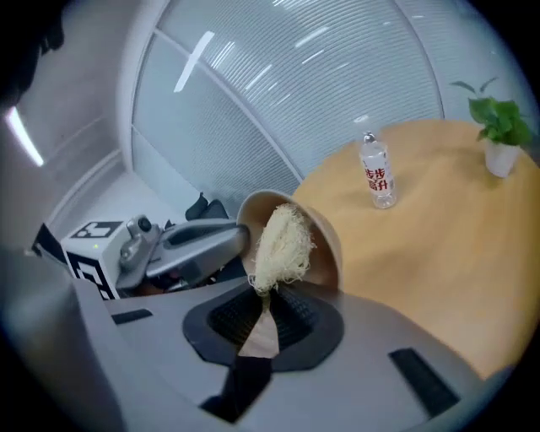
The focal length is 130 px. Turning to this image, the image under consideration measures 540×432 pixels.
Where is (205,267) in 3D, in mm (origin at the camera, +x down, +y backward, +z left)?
(50, -105, 60)

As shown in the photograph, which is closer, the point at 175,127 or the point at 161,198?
the point at 175,127

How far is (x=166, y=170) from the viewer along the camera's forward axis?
1310mm

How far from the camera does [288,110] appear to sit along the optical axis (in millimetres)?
621

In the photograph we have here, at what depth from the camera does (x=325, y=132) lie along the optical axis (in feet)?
2.088

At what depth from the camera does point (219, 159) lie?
103.3 cm

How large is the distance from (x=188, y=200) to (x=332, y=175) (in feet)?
5.978

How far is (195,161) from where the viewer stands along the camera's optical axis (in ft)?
3.639

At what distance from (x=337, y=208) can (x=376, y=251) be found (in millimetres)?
193

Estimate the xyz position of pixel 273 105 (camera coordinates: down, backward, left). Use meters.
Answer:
(-0.635, -0.621, -0.021)

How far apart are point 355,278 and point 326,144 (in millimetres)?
742

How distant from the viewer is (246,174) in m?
1.073

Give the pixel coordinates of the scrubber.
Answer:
(280, 243)

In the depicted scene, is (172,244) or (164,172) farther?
(164,172)

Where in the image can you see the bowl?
[327, 246]

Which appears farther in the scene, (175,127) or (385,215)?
(175,127)

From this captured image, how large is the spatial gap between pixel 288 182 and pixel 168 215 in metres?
2.207

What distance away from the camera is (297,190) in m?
0.659

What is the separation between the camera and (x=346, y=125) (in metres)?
0.566
